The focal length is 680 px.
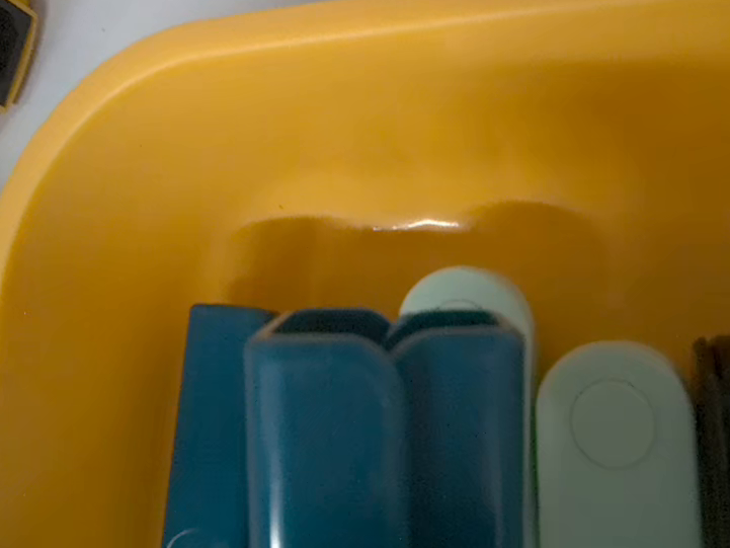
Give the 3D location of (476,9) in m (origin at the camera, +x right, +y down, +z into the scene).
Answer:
(0.019, -0.041, 0.112)

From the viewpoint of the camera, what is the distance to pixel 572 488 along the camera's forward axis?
135mm

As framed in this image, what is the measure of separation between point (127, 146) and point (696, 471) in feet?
0.427

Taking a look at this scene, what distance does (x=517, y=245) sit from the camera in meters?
0.171

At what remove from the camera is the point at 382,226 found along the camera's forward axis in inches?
7.20

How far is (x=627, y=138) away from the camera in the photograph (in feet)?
0.455

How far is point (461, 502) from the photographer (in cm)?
7.3

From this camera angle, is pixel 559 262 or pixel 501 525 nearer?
pixel 501 525

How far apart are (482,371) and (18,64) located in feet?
0.723

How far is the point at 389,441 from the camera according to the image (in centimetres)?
6.9

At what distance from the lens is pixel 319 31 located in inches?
4.85

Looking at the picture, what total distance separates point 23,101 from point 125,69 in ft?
0.418

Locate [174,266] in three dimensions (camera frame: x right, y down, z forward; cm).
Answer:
(-4.8, -0.2, 17.4)

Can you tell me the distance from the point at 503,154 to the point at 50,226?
98 millimetres

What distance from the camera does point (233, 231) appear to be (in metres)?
0.186

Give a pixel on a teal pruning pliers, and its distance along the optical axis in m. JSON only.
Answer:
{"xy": [371, 502], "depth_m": 0.069}

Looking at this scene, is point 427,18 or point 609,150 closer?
point 427,18
